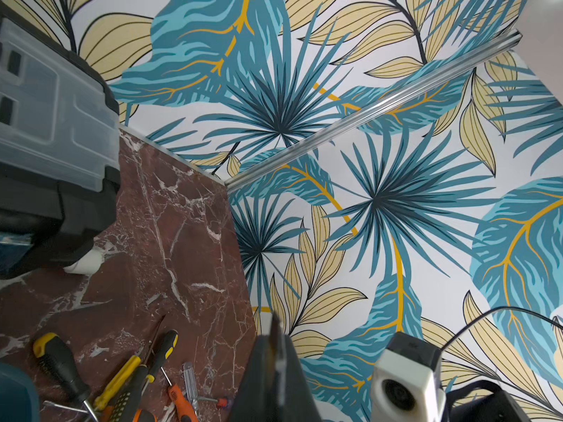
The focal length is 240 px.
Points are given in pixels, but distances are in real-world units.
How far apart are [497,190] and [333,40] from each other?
53.5 centimetres

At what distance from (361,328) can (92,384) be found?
0.609 meters

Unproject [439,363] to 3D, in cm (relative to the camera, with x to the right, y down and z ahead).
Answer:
(10.6, 9.6, 16.4)

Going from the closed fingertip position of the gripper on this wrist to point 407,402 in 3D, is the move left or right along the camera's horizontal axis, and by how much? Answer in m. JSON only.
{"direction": "right", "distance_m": 0.082}

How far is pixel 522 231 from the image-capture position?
58.6 cm

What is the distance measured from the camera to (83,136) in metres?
0.212

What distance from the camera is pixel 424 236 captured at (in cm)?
65.9

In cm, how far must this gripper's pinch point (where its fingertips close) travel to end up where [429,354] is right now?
12.9

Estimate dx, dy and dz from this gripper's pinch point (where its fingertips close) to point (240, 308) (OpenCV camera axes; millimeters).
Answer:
(-115, 212, 581)

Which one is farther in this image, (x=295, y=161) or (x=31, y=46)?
(x=295, y=161)

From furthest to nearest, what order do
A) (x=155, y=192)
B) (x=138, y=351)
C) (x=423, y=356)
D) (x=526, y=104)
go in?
(x=526, y=104) > (x=155, y=192) > (x=138, y=351) > (x=423, y=356)

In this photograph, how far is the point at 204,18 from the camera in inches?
16.00

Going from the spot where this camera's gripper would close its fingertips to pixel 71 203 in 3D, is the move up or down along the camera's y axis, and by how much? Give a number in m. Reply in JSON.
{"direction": "up", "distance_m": 0.056}

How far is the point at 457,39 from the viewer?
2.132ft

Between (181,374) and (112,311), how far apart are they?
0.172m

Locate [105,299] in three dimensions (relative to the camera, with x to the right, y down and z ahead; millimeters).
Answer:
(-271, 128, 353)

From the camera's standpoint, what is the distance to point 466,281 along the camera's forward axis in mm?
608

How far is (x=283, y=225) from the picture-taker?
2.691 feet

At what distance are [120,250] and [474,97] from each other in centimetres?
93.9

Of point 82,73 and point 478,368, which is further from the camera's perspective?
point 478,368

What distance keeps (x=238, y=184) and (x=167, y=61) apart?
482mm

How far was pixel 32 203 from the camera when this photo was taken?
0.168 metres

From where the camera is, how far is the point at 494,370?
56.0 cm

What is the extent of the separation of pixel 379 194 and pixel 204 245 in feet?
1.734

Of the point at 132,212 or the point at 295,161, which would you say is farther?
the point at 295,161

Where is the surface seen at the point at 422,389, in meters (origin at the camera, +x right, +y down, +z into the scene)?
(0.081, 0.097, 0.140)

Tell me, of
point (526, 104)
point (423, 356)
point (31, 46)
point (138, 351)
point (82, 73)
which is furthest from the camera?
point (526, 104)
